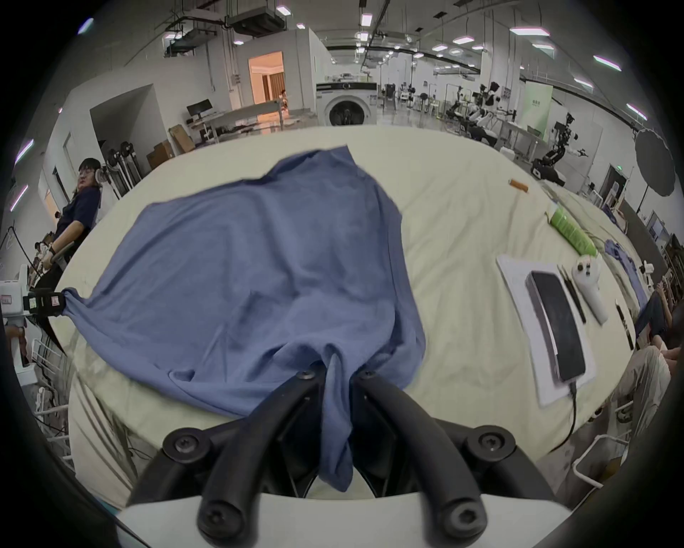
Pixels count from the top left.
<question>How far away from the viewer does pixel (486, 418) sit in centimetres? Format: JSON</question>
<answer>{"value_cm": 12.8}</answer>
<question>What depth would a depth sensor at the camera report for pixel (242, 128) in centimetres? Format: JSON</question>
<answer>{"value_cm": 439.3}</answer>
<question>For the log: distance between pixel (410, 186) and pixel (478, 170) in centimetres? Format: JSON</question>
<answer>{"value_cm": 31.3}</answer>
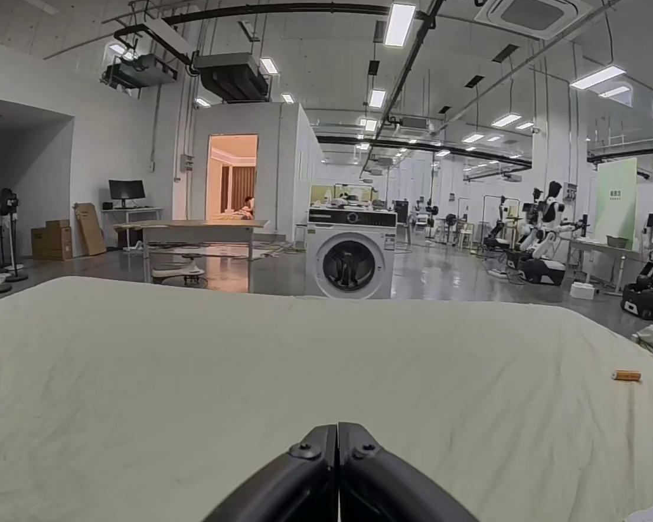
<question>How far away from the viewer does pixel (453, 57) sit in centimetres? Format: JSON</question>
<answer>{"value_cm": 727.0}</answer>
<question>What depth would a depth sensor at the camera report for pixel (103, 406) in centimetres? Format: JSON</question>
<answer>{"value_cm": 39.8}</answer>
<question>For the log: distance between pixel (554, 318) and pixel (517, 142) in centimetres? Format: JSON</question>
<answer>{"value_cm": 859.6}</answer>
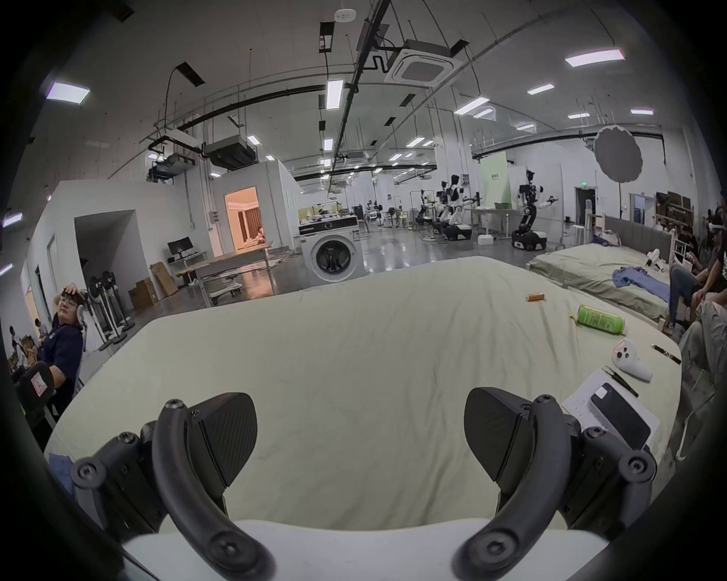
<question>How far away from the viewer does pixel (364, 183) sit in centimetres? Format: JSON</question>
<answer>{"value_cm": 745.5}</answer>
<question>What depth would a depth sensor at the camera report for pixel (361, 103) in centimetres? Format: JSON</question>
<answer>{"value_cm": 582.3}</answer>
<question>For the log: distance between pixel (361, 103) and pixel (428, 173) in centimetres? Format: JSON</question>
<answer>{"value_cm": 369.4}</answer>
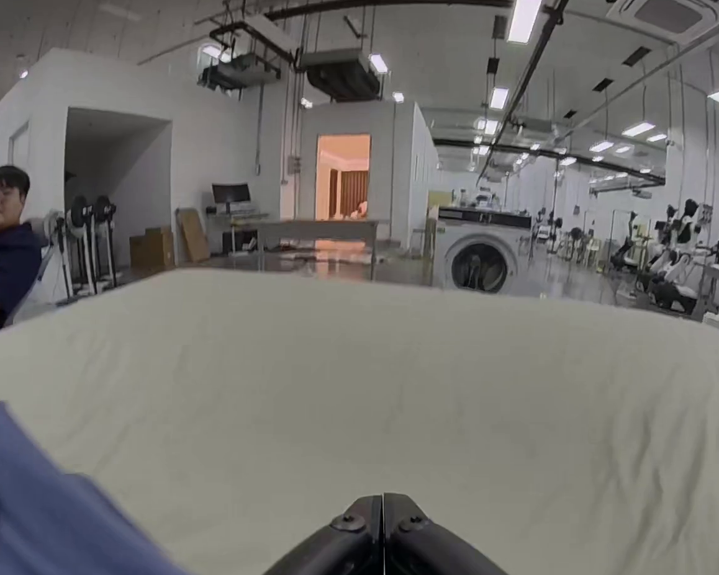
<question>How far away from the viewer does pixel (293, 48) sit in centimetres? Format: JSON</question>
<answer>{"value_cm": 476.0}</answer>
<question>What depth would a depth sensor at the camera report for pixel (147, 430) in centimetres? Format: JSON</question>
<answer>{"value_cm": 32.2}</answer>
<question>For the log: distance between pixel (278, 142) and pixel (147, 430) in centimetres? Format: JSON</question>
<answer>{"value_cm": 692.1}</answer>
